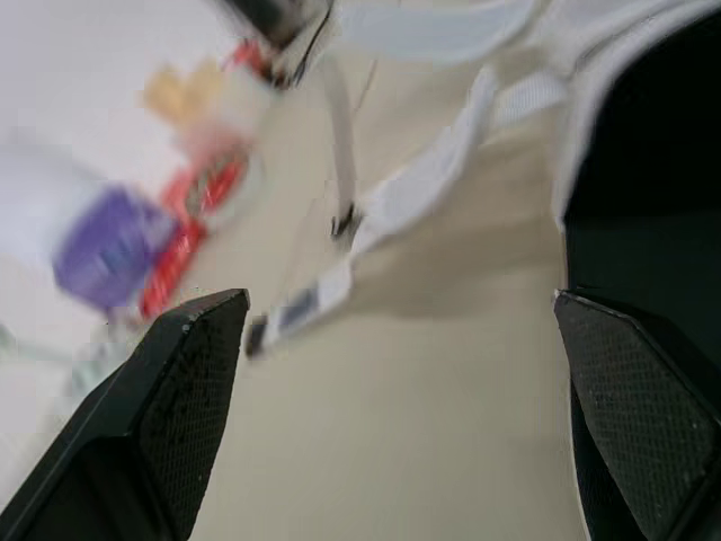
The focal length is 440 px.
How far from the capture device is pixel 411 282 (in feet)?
0.668

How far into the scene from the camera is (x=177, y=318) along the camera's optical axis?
72 millimetres

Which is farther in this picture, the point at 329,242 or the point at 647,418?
the point at 329,242

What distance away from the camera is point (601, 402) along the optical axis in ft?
0.266

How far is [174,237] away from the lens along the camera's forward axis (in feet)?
1.491

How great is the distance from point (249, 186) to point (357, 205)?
214 mm

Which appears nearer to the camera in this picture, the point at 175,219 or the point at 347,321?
the point at 347,321

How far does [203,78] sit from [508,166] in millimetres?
440

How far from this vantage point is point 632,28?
96 mm

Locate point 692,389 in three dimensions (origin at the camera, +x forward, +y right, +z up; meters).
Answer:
(0.059, 0.045, -0.016)

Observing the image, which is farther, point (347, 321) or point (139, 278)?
point (139, 278)

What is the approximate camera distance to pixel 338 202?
0.294 metres

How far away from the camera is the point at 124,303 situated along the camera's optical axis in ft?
1.443

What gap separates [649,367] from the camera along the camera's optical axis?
0.066 m

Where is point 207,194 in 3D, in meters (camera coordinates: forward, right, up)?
(0.466, -0.161, 0.081)

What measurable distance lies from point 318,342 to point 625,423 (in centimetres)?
17.3

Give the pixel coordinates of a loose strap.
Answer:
(417,192)

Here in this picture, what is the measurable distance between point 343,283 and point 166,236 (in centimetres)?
28.4
